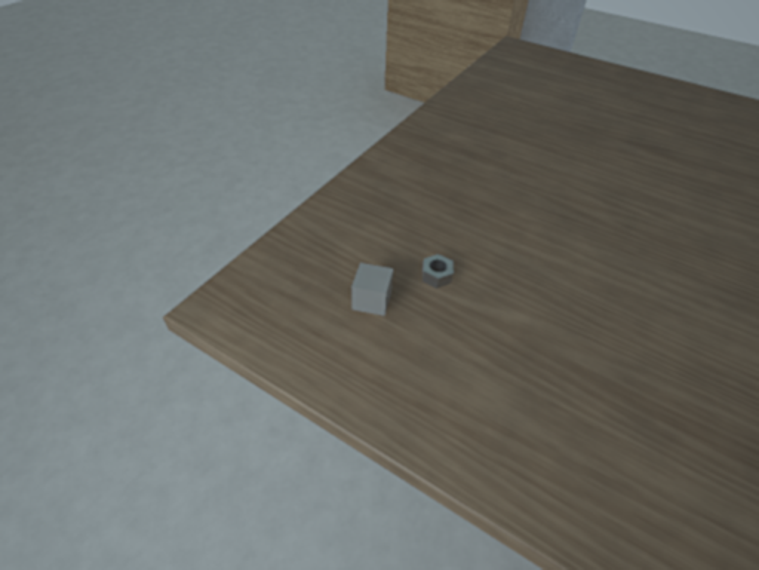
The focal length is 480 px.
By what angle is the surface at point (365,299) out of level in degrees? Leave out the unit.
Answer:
90
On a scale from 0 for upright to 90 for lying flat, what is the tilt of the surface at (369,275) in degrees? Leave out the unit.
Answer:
90
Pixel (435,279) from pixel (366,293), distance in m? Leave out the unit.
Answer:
0.101
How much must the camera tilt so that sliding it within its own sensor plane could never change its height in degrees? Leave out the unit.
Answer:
42
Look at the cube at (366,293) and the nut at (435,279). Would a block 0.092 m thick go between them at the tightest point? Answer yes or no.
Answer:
no
